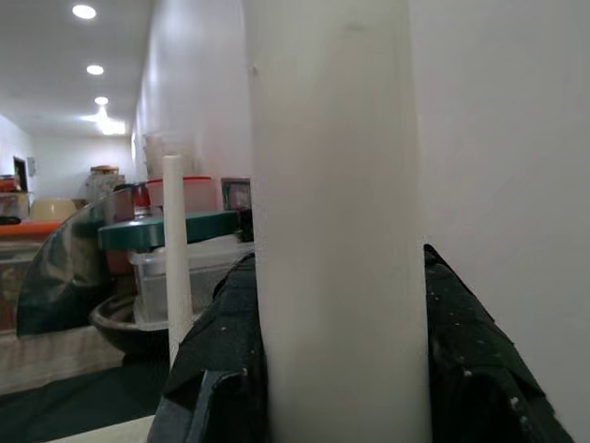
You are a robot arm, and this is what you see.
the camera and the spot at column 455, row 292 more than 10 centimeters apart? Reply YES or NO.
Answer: NO
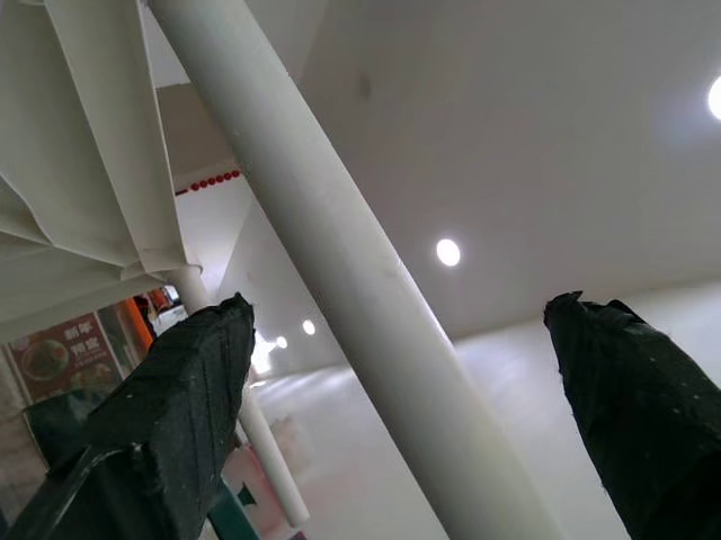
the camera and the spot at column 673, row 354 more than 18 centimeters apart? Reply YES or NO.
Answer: NO
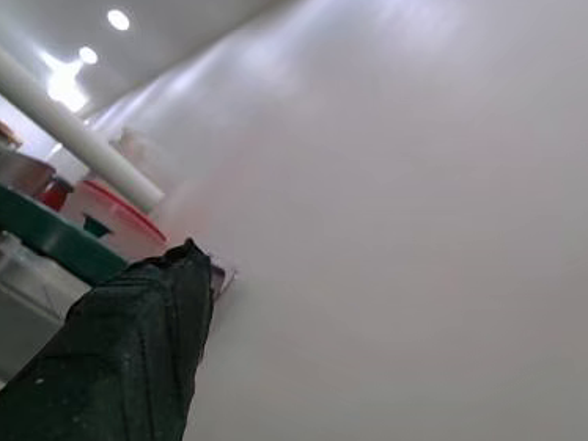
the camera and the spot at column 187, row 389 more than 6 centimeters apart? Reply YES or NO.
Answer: YES
